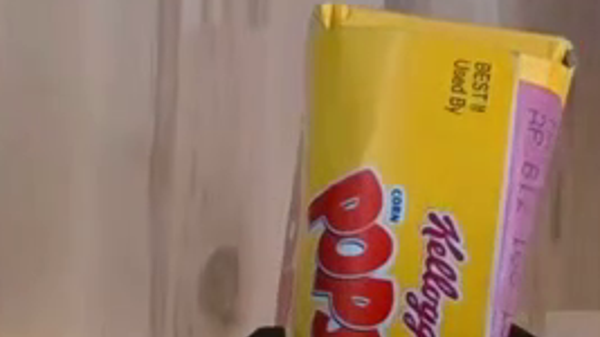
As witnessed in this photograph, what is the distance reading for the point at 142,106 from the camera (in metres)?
0.319

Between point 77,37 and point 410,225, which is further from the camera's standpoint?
point 77,37

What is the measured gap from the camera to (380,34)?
97 millimetres

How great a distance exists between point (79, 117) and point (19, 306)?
0.283 ft

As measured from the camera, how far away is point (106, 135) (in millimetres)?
321

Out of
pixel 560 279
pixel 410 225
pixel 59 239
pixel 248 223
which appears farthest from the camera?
pixel 59 239

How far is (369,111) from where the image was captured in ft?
0.313

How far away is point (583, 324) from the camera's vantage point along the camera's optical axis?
25.2 centimetres

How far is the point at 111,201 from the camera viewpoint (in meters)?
0.314

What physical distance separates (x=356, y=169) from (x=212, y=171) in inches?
8.42

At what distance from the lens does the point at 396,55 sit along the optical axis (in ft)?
0.315

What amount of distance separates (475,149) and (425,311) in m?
0.022

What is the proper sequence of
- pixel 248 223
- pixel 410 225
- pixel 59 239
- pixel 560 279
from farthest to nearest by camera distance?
pixel 59 239, pixel 248 223, pixel 560 279, pixel 410 225

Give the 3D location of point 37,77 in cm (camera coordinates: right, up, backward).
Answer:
(-11.8, 4.1, -33.8)

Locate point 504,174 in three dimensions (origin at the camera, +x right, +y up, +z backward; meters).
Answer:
(0.026, -0.001, -0.093)

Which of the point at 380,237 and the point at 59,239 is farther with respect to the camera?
the point at 59,239

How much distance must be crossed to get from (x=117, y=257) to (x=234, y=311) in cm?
5.7

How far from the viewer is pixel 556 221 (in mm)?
262

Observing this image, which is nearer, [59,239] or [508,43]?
[508,43]

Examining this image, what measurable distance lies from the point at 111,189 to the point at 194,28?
0.078 metres

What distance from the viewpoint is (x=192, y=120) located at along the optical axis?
1.022 ft

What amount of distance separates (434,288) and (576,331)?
0.186 metres

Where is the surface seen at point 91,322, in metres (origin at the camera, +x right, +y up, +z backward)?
(-0.087, -0.065, -0.304)
